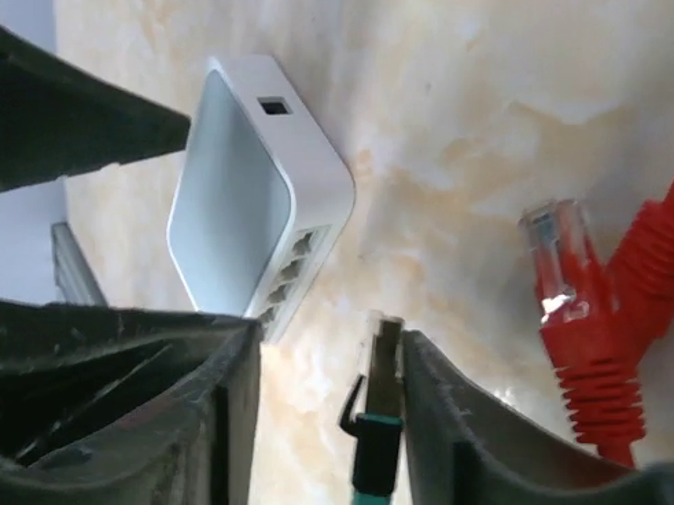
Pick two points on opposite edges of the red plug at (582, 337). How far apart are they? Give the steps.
Physical size ≈ 1.4 cm
Edge pixels: (547, 350), (626, 322)
Apparent size = √((626 - 547)² + (350 - 322)²) = 84 px
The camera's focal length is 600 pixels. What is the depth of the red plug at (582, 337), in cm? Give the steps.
Distance from the camera = focal length · physical size / apparent size = 600 · 1.4 / 84 = 10.0 cm
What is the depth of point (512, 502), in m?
0.051
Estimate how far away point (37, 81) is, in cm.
19.2
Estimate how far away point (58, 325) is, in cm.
14.2
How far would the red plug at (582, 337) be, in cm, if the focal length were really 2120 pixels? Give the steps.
Distance from the camera = focal length · physical size / apparent size = 2120 · 1.4 / 84 = 35.3 cm
